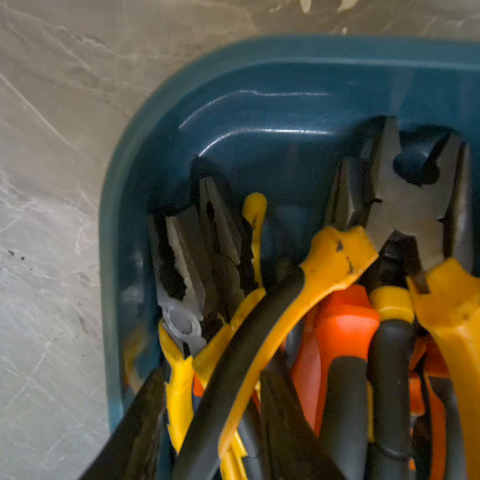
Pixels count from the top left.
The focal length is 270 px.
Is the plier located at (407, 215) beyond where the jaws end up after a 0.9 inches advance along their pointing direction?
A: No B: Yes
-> B
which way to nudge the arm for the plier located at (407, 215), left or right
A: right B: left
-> A
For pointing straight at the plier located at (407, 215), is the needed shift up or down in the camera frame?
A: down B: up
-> B
